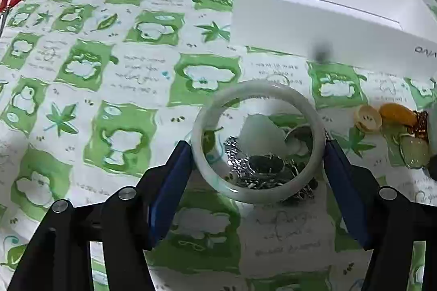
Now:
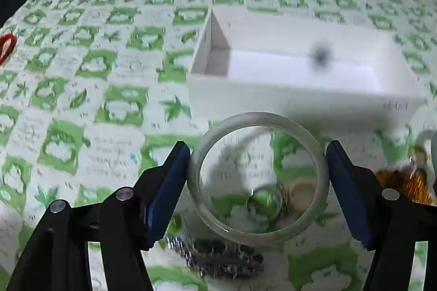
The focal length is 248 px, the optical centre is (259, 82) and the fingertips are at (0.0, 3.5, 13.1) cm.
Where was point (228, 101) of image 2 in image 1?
[269, 26]
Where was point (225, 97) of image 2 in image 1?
[267, 20]
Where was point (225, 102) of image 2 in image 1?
[266, 27]
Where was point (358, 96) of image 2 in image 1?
[393, 34]
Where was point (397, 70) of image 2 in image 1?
[425, 26]
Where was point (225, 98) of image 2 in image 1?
[267, 22]
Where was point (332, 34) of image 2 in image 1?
out of view
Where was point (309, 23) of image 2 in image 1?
out of view
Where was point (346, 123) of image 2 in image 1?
[379, 61]
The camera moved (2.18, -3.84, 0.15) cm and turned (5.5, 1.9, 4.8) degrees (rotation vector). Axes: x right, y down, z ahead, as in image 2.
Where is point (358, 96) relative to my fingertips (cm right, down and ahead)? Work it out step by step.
In image 1: (393, 34)
Lens distortion: too large to triangulate
Depth by eye ≈ 16.5 cm
Right of the camera ≈ 7.0 cm
Down from the camera ≈ 1.0 cm
From the fingertips = (right, down, depth) − fingertips = (7.0, 1.0, 16.5) − (0.0, 3.5, 13.1) = (7.0, -2.5, 3.4) cm
Between the fingers? no
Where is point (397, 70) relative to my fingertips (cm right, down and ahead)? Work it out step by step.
In image 1: (425, 26)
Lens distortion: too large to triangulate
Depth by eye ≈ 21.8 cm
Right of the camera ≈ 13.7 cm
Down from the camera ≈ -1.2 cm
From the fingertips = (right, down, depth) − fingertips = (13.7, -1.2, 21.8) − (0.0, 3.5, 13.1) = (13.7, -4.7, 8.7) cm
Between the fingers? no
